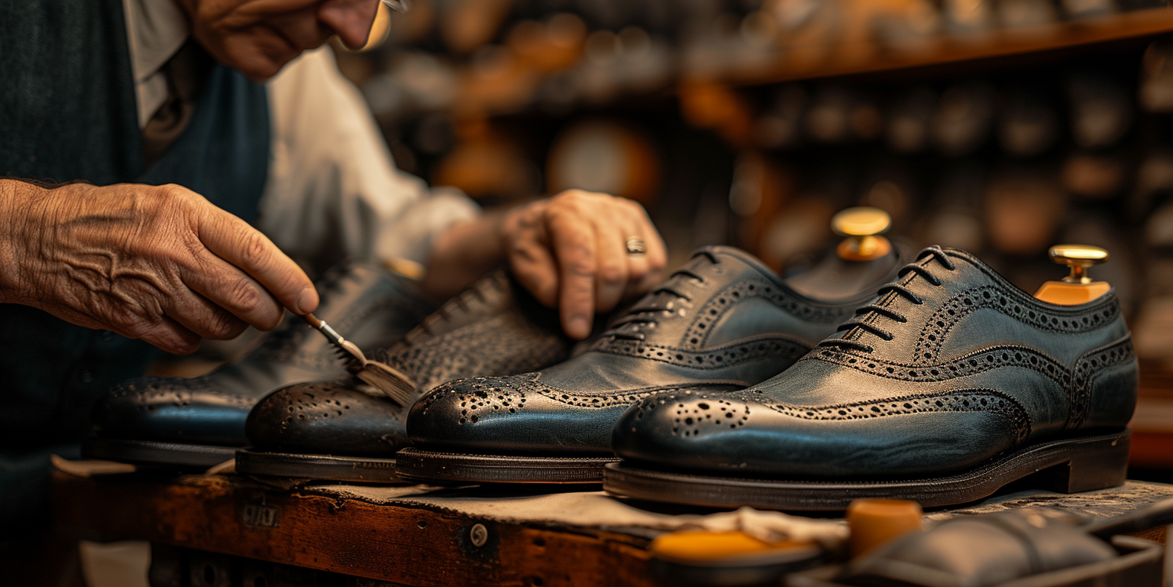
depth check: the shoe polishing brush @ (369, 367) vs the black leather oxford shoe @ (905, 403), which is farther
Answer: the shoe polishing brush
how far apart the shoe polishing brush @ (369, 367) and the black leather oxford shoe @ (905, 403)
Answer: 33.2 centimetres
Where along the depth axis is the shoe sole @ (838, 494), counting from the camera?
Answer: 55.6 centimetres
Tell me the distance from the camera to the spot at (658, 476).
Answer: 54.1 centimetres
